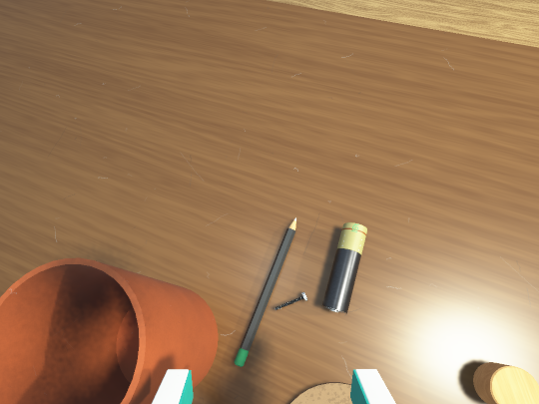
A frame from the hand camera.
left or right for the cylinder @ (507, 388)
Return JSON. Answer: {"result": "right"}
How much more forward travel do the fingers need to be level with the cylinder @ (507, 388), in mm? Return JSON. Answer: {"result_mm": 44}
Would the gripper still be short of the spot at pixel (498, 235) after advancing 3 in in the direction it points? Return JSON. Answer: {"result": true}
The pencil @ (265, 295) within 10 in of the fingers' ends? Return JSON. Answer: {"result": true}
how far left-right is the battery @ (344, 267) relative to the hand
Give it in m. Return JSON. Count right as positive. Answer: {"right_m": 0.055}
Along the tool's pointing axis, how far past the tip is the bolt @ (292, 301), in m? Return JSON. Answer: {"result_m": 0.103}
